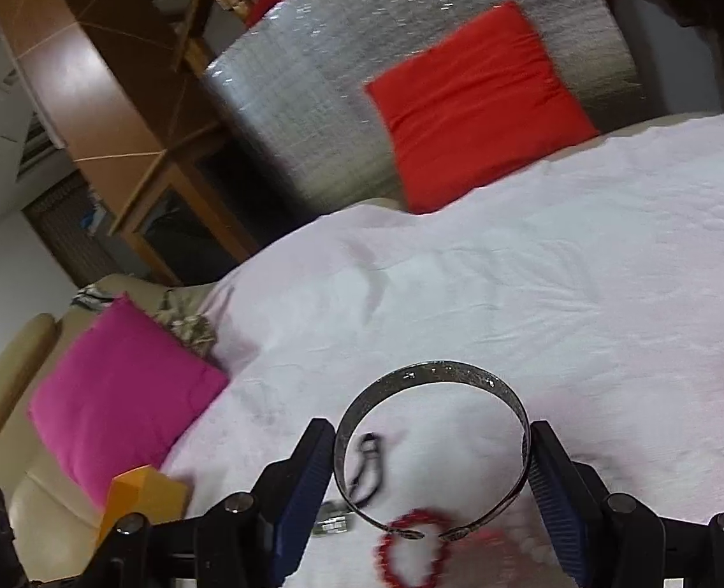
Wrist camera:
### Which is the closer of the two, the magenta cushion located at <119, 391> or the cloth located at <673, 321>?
cloth

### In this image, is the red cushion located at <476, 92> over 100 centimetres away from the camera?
nope

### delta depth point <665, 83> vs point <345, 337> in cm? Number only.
14.8

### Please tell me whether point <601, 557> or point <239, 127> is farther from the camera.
point <239, 127>

